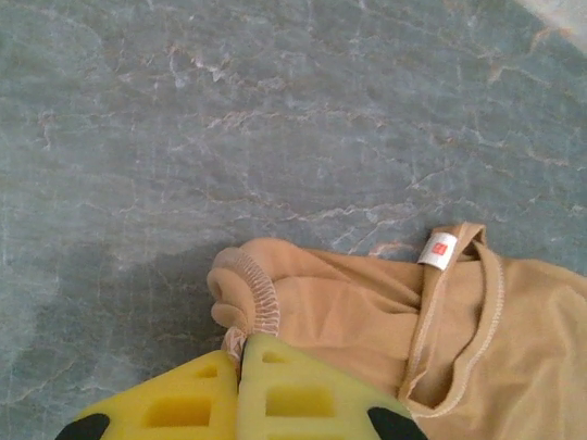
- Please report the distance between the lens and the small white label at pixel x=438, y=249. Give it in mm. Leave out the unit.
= 290
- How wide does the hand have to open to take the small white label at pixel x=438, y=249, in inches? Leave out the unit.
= 0.7
